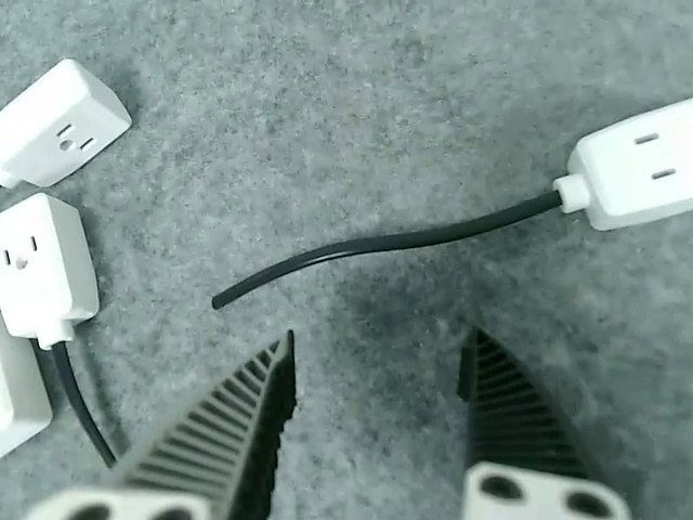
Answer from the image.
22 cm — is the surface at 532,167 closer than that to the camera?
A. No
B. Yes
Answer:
B. Yes
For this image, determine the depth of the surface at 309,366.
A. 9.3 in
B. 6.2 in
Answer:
B. 6.2 in
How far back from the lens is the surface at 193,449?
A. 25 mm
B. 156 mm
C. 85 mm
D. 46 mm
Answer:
C. 85 mm
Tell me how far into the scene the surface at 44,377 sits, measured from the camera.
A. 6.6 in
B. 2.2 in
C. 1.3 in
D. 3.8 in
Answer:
A. 6.6 in
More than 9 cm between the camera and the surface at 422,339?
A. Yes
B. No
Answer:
A. Yes
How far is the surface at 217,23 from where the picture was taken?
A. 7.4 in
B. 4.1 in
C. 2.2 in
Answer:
A. 7.4 in
